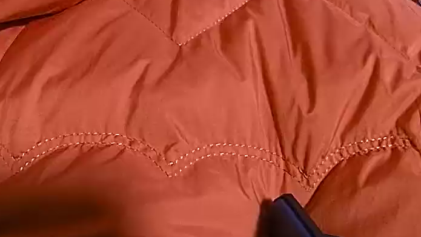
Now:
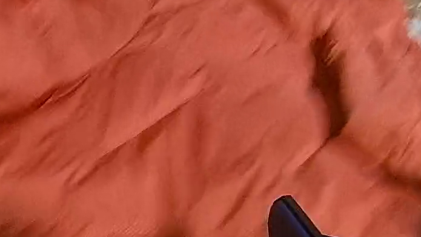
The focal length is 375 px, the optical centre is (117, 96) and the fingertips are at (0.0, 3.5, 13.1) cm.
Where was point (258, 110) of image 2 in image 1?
out of view
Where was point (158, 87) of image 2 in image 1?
out of view
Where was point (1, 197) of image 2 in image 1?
[47, 112]
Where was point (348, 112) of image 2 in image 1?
out of view
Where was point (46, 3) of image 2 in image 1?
out of view
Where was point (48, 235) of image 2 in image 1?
[120, 157]
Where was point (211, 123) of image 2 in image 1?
[306, 9]
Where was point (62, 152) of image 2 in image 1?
[123, 47]
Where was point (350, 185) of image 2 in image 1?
out of view
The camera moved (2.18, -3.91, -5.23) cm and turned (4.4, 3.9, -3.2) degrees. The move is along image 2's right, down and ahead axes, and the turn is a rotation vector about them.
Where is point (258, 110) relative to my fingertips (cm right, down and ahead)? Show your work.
Same point in image 1: out of view, so can't triangulate
Depth ≈ 21.6 cm
Right of the camera ≈ 8.5 cm
Down from the camera ≈ 0.8 cm
Offset = (right, down, depth) − fingertips = (8.5, 0.8, 21.6) − (0.0, 3.5, 13.1) = (8.5, -2.7, 8.5) cm
Between the fingers? no
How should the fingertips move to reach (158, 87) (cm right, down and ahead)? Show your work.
Same point in image 1: out of view, so can't triangulate
Depth ≈ 22.2 cm
Right of the camera = (x − centre x) × depth ÷ focal length = (158 − 117) × 22.2 ÷ 375 = 2.4 cm
Down from the camera = (y − centre y) × depth ÷ focal length = (87 − 96) × 22.2 ÷ 375 = -0.5 cm
Offset = (right, down, depth) − fingertips = (2.4, -0.5, 22.2) − (0.0, 3.5, 13.1) = (2.4, -4.0, 9.1) cm
Between the fingers? no
